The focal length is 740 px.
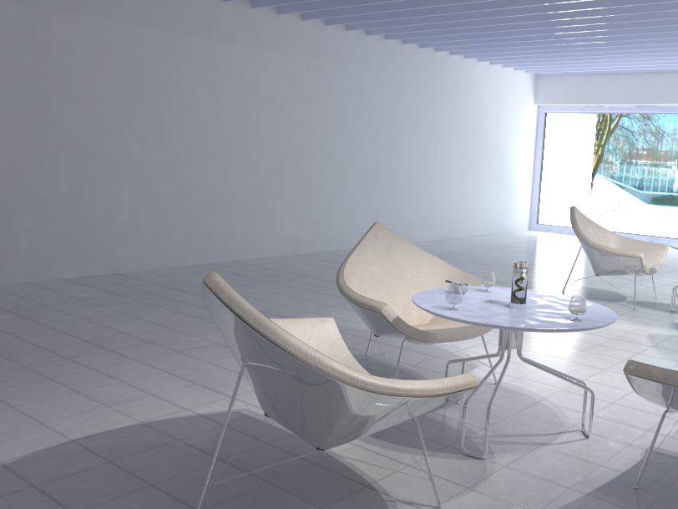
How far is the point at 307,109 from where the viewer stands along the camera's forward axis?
7.84 metres

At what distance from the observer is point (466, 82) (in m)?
10.1

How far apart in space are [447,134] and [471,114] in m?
0.64

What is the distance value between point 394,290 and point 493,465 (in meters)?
1.33

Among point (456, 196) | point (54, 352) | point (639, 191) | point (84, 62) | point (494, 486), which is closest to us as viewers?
point (494, 486)

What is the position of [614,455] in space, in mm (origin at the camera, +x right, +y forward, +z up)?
(1083, 2917, -785)

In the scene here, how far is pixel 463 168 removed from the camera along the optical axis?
33.8ft

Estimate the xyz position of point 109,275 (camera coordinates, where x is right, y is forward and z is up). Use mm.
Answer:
(-1924, 6247, -174)

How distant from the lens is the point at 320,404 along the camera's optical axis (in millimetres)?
2165

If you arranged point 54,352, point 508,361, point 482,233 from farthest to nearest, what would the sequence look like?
point 482,233 > point 54,352 > point 508,361

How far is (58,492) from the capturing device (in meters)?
2.41

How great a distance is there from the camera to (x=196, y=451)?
2772 mm

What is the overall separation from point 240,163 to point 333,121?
1.42 m

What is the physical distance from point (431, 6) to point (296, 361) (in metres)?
5.22

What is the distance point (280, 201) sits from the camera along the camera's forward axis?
7.71 m

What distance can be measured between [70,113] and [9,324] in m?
2.07

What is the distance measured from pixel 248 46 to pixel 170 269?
2283 mm

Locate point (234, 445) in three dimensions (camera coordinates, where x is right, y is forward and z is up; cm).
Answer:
(-40, 285, -72)

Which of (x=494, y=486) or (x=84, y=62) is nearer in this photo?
(x=494, y=486)

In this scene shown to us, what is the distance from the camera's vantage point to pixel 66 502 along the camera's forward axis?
235cm

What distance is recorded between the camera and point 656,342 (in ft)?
15.7

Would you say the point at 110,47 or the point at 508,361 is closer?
the point at 508,361

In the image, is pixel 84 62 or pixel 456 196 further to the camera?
pixel 456 196
